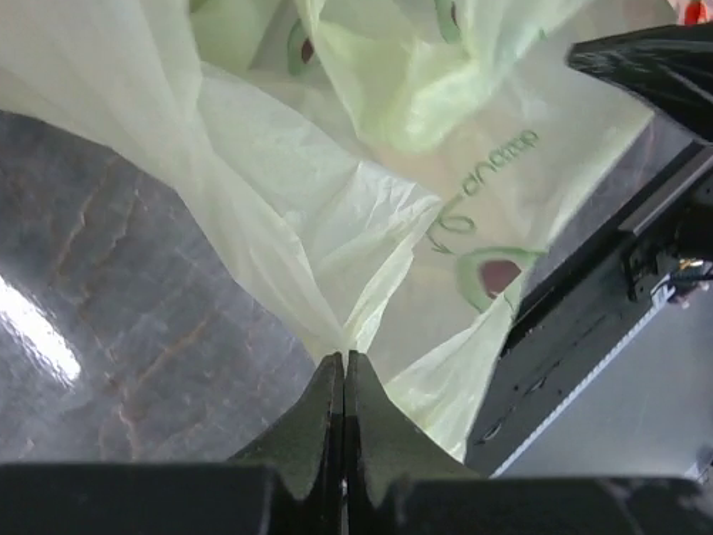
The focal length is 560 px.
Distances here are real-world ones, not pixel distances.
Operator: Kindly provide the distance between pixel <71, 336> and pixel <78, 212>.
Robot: Around 7 cm, point to point.
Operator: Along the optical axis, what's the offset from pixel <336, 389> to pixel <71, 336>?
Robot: Looks like 20 cm.
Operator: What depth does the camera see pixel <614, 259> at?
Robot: It's about 59 cm away.
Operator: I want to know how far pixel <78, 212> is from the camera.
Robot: It's 31 cm away.
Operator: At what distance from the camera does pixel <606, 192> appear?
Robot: Estimated at 56 cm.
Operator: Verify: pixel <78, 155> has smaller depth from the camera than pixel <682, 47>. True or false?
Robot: False
